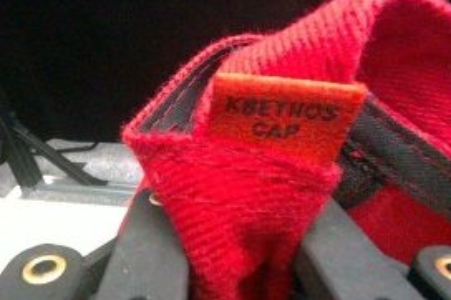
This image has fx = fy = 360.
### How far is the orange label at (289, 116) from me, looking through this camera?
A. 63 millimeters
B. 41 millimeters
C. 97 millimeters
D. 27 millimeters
A.

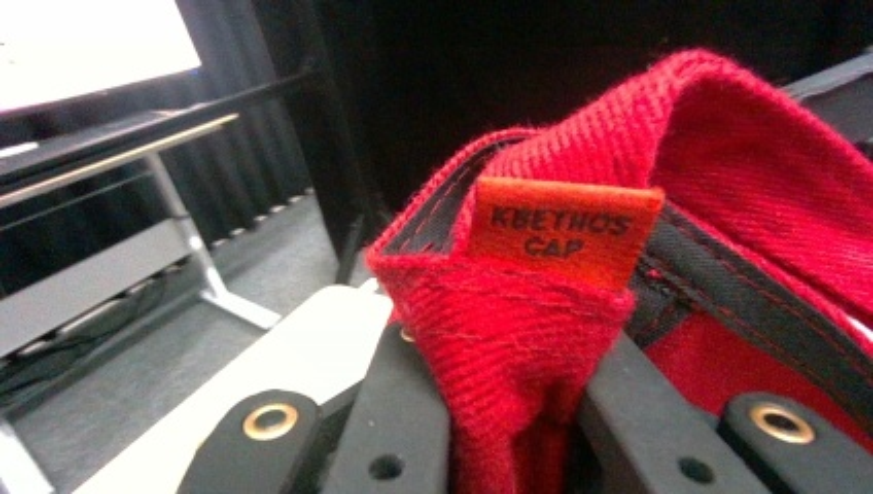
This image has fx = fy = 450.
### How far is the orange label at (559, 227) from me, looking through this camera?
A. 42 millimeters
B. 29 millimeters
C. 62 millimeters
C.

